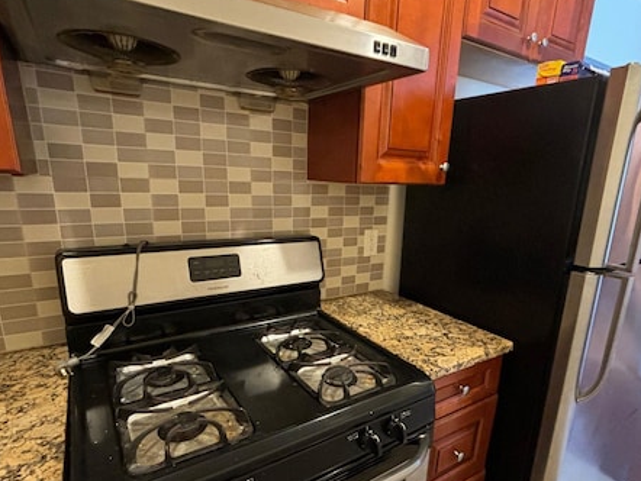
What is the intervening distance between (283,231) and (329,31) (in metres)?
0.76

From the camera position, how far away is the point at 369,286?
5.59ft

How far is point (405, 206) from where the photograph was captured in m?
1.69

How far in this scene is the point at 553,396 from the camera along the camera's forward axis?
114 centimetres

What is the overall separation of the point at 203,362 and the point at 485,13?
1.33 m

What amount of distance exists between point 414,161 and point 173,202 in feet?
2.44

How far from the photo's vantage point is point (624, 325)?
3.89 ft

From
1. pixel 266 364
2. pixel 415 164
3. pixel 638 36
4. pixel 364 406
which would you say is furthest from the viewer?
pixel 638 36

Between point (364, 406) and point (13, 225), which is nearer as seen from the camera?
point (364, 406)

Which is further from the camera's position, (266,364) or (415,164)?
(415,164)

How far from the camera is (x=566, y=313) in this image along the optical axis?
1101 mm

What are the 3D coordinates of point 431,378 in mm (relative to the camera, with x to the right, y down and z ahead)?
(294, 368, 1009)

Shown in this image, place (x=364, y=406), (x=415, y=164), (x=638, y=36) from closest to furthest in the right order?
(x=364, y=406)
(x=415, y=164)
(x=638, y=36)

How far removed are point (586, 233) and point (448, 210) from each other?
490mm

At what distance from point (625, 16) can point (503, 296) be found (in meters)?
2.27

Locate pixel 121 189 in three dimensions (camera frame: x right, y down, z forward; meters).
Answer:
(-0.54, -0.13, 1.16)

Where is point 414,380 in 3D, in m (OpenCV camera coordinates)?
(0.23, 0.35, 0.95)

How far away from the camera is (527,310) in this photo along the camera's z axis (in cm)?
120

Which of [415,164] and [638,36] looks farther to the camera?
[638,36]

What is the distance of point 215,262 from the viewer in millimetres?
1226

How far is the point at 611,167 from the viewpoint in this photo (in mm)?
1006

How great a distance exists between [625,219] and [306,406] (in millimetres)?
979

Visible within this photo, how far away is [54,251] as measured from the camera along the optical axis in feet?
3.60
